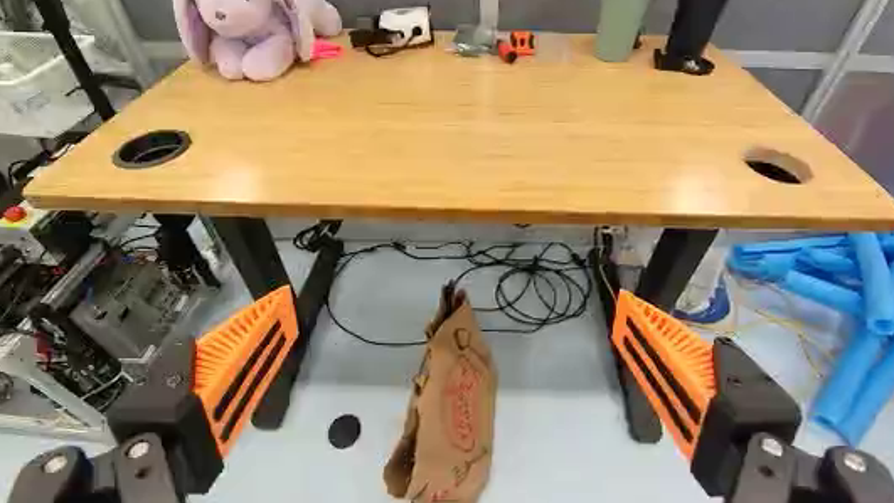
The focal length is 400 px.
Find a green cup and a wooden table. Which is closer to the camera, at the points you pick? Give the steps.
Green cup: pixel (625, 5), depth: about 71.0 cm
Wooden table: pixel (460, 157), depth: about 53.1 cm
Depths: 53.1 < 71.0
Closer: wooden table
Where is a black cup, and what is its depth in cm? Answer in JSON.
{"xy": [701, 14], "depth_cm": 73.7}
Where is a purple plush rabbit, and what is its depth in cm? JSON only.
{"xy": [241, 21], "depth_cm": 63.2}
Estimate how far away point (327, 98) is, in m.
0.653
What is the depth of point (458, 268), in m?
1.317
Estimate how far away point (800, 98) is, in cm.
104.9
